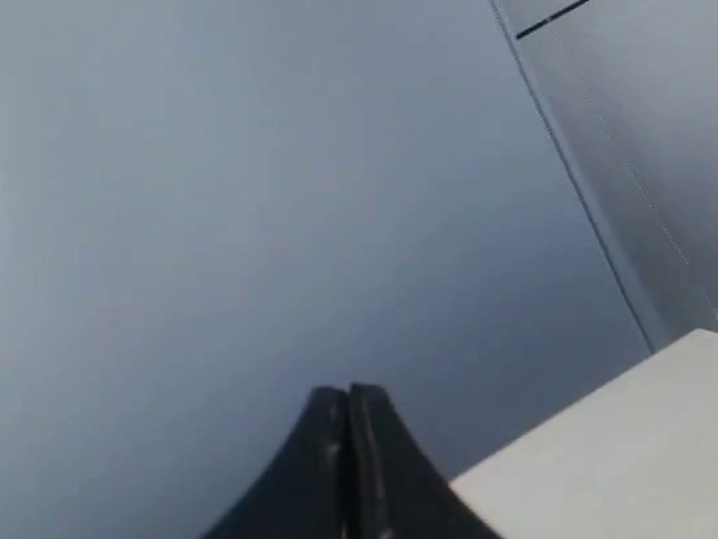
Depth to the spot at 610,61, please. I need it in cm.
Answer: 96.9
Estimate the true distance between the spot at 472,49 and the spot at 610,61. I need it in cm.
Answer: 23.6
From the camera, how far is the spot at 472,49, in cm?
Answer: 88.2
